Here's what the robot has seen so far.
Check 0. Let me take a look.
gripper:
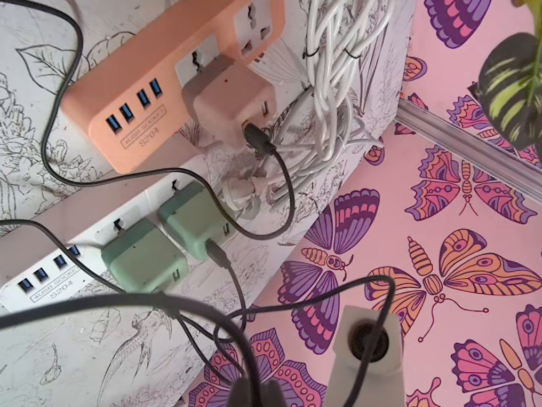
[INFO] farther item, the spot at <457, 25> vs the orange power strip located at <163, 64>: The spot at <457, 25>.
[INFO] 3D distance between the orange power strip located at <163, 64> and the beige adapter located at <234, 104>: 4.5 cm.
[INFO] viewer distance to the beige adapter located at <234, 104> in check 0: 21.1 cm.
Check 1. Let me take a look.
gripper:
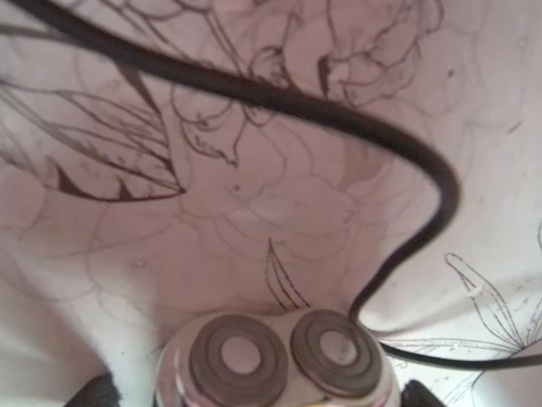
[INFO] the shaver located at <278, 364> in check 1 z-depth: 7.8 cm.
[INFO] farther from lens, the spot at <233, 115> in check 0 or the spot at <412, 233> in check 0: The spot at <412, 233> in check 0.
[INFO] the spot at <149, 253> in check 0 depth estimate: 24.2 cm.
